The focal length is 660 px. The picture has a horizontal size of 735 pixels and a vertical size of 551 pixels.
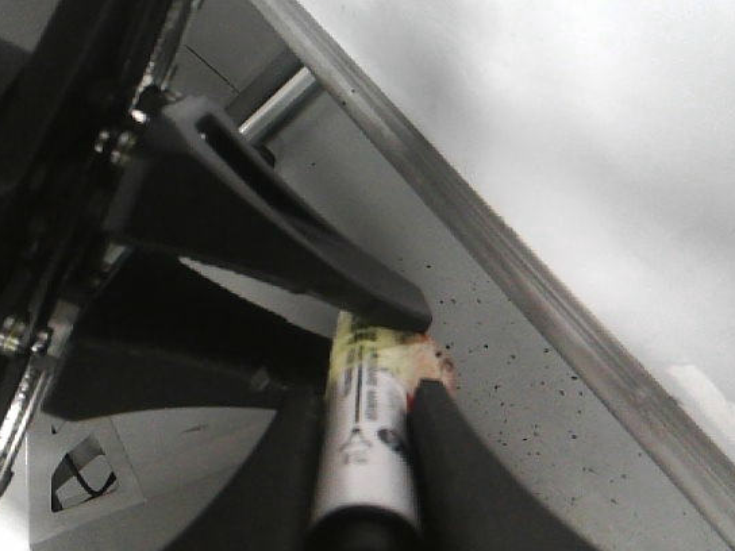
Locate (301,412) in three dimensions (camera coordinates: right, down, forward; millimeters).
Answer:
(-10, 21, 101)

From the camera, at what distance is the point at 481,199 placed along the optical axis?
226 millimetres

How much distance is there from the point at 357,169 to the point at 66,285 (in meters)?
1.168

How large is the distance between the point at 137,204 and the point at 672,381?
148 mm

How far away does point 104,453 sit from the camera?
1.855ft

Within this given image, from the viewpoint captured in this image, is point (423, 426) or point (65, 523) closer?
point (423, 426)

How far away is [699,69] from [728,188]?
1.09 inches

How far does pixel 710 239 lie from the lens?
161 millimetres

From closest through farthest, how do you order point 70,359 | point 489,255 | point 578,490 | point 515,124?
point 70,359 → point 515,124 → point 489,255 → point 578,490

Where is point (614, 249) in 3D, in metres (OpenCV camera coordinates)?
(0.069, -0.007, 0.187)

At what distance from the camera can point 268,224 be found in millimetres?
138

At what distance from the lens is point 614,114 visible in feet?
0.559

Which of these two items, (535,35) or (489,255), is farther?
(489,255)

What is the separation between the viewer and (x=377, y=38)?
0.244 metres

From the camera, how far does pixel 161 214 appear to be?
13.0 centimetres

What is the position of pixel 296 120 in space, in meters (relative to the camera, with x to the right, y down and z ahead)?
(-0.148, -0.322, 1.369)

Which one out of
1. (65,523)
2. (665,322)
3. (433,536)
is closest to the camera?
(433,536)

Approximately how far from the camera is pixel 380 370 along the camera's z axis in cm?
12.0

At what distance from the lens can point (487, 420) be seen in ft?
3.510

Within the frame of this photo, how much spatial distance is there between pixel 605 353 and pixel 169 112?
0.467 feet

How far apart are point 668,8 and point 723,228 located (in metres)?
0.052

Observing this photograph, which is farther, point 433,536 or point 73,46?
point 73,46

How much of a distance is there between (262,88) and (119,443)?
2.923 feet
